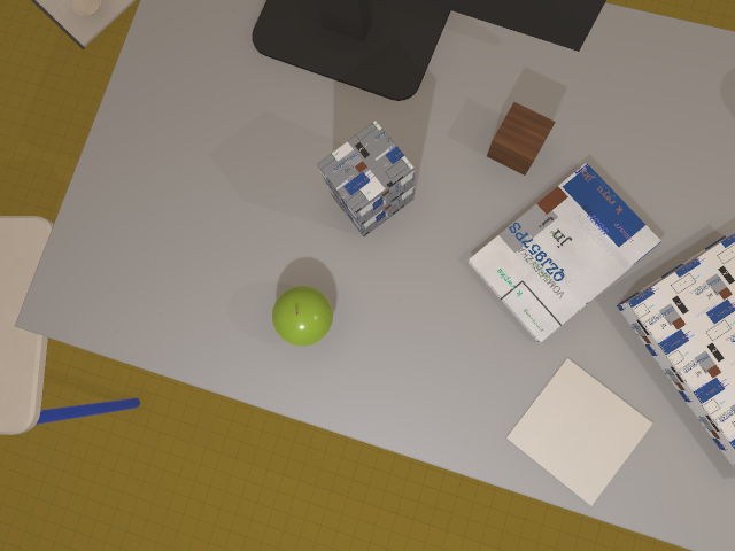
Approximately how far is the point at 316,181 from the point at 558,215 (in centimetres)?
28.2

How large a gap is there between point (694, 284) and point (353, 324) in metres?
0.364

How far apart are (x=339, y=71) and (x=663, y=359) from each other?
0.489 m

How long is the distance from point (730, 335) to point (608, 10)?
401mm

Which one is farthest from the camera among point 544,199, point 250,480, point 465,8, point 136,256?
point 250,480

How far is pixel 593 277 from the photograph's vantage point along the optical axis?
0.625m

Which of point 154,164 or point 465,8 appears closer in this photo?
point 465,8

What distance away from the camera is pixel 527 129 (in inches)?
24.32

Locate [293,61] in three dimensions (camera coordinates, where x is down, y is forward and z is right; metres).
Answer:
(-0.261, 0.695, -0.090)

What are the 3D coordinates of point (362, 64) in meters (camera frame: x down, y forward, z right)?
(-0.254, 0.687, -0.006)

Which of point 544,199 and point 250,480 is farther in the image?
point 250,480

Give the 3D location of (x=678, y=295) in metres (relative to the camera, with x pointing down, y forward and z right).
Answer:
(0.021, 0.594, 0.324)

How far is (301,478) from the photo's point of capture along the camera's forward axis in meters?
1.500

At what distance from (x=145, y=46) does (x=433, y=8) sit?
1.199ft

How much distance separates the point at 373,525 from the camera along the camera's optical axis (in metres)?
1.468

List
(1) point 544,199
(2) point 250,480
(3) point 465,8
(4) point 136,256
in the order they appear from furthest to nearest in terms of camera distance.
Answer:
(2) point 250,480 > (4) point 136,256 > (1) point 544,199 > (3) point 465,8

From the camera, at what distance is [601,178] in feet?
2.102

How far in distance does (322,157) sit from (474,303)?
25.0 centimetres

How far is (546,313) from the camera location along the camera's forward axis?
24.52 inches

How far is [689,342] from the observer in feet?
1.923

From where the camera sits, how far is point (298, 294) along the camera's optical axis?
60.4 cm

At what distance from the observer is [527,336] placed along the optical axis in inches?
24.94
